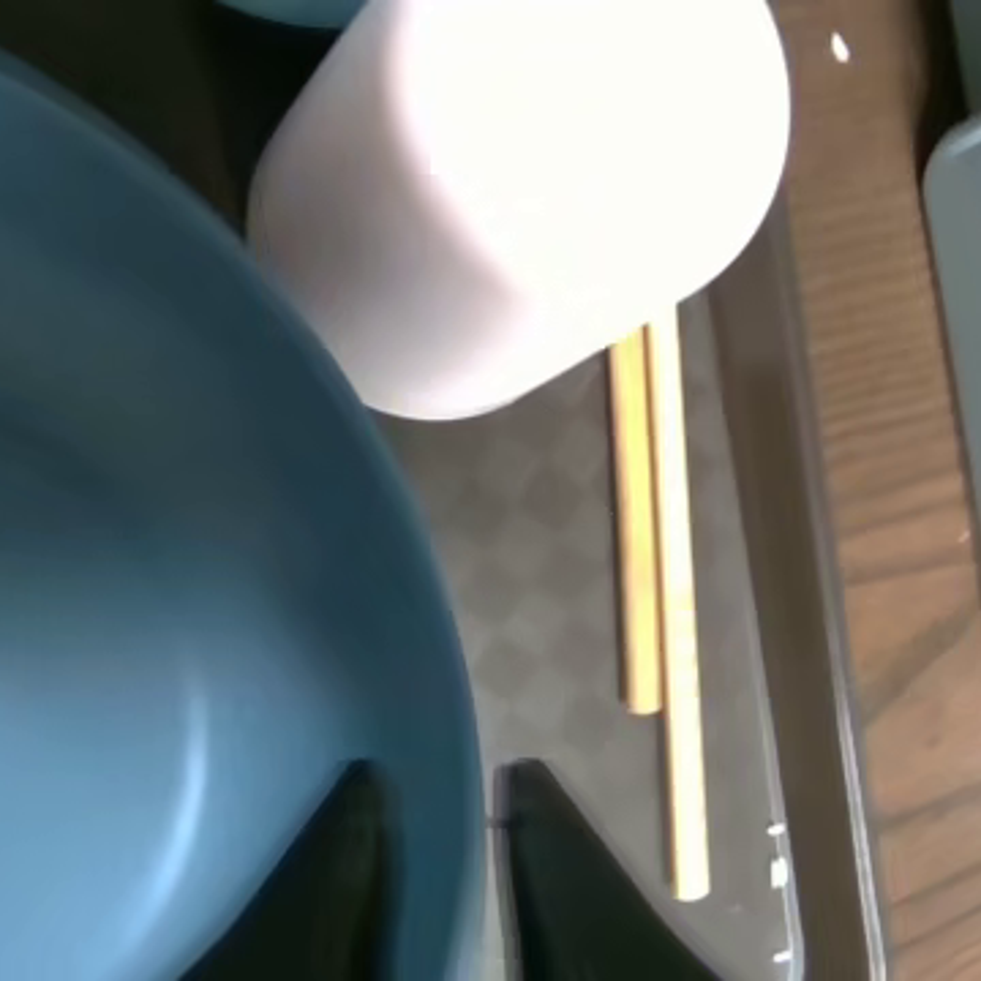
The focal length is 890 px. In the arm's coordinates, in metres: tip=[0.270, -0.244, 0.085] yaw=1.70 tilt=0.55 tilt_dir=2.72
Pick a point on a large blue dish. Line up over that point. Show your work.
Large blue dish: pixel (4, 611)
Spot straight below the gripper: (300, 662)
Error right in the picture ~ -0.054 m
Error up in the picture ~ 0.012 m
Picture right, in the arm's axes = (cos(yaw), sin(yaw)) = (cos(1.70), sin(1.70)) = (-0.129, 0.992)
Picture up, in the arm's axes = (-sin(yaw), cos(yaw)) = (-0.992, -0.129)
Move = error right * picture right + error up * picture up = -0.054 * (-0.129, 0.992) + 0.012 * (-0.992, -0.129) = (-0.005, -0.055) m
Goal = tip + move = (0.270, -0.244) + (-0.005, -0.055) = (0.265, -0.299) m
Distance to move = sqrt((-0.005)**2 + (-0.055)**2) = 0.055 m
Already lined up (within 0.02 m)? 0.055 >= 0.02, so no
